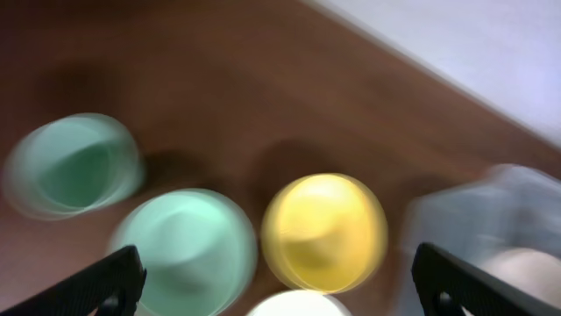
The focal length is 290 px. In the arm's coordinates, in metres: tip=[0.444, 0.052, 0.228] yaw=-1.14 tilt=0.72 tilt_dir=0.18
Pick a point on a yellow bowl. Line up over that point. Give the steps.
Yellow bowl: at (324, 233)
Where the gripper would land: (236, 236)
Error right in the image ≈ 0.105 m
Error up in the image ≈ 0.003 m
Image right, in the arm's axes = (cos(yaw), sin(yaw)) = (cos(-1.14), sin(-1.14)) = (0.418, -0.909)
Image up, in the arm's axes = (-sin(yaw), cos(yaw)) = (0.909, 0.418)
Move = error right · image right + error up · image up = 0.105 · (0.418, -0.909) + 0.003 · (0.909, 0.418) = (0.047, -0.094) m
Target = tip + move = (0.444, 0.052) + (0.047, -0.094) = (0.491, -0.042) m
Length of the move = √(0.047² + (-0.094)²) = 0.105 m
Lined up before moving (within 0.02 m)? 0.105 ≥ 0.02, so no
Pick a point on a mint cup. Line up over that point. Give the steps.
Mint cup: at (73, 174)
Where the gripper would land: (236, 236)
Error right in the image ≈ -0.176 m
Error up in the image ≈ 0.062 m
Image right, in the arm's axes = (cos(yaw), sin(yaw)) = (cos(-1.14), sin(-1.14)) = (0.418, -0.909)
Image up, in the arm's axes = (-sin(yaw), cos(yaw)) = (0.909, 0.418)
Move = error right · image right + error up · image up = -0.176 · (0.418, -0.909) + 0.062 · (0.909, 0.418) = (-0.017, 0.186) m
Target = tip + move = (0.444, 0.052) + (-0.017, 0.186) = (0.427, 0.238) m
Length of the move = √((-0.017)² + 0.186²) = 0.187 m
Lined up before moving (within 0.02 m)? 0.187 ≥ 0.02, so no
